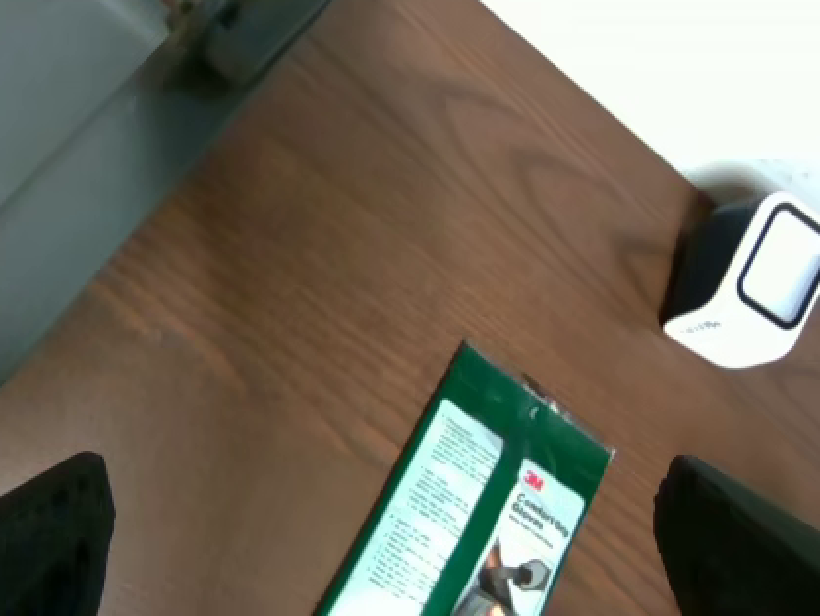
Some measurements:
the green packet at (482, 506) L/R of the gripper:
right
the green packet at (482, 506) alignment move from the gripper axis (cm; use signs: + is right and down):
(6.1, 24.5)
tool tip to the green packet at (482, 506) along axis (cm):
22.6
